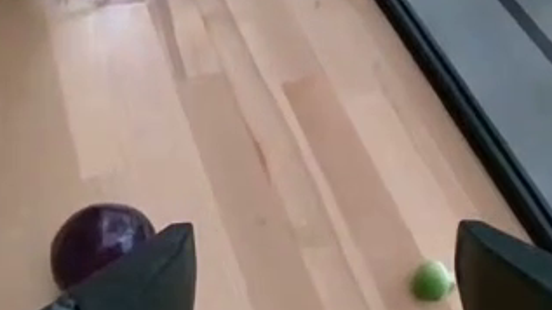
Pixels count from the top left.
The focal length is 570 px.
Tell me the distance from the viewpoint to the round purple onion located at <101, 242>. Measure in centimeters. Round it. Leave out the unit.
35

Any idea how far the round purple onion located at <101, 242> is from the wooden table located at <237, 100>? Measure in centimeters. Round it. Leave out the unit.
20

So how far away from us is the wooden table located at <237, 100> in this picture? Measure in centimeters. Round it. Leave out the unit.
51

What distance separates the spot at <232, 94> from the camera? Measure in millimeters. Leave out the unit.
509

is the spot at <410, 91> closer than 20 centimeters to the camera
No

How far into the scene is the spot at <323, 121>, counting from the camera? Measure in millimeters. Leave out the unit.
507

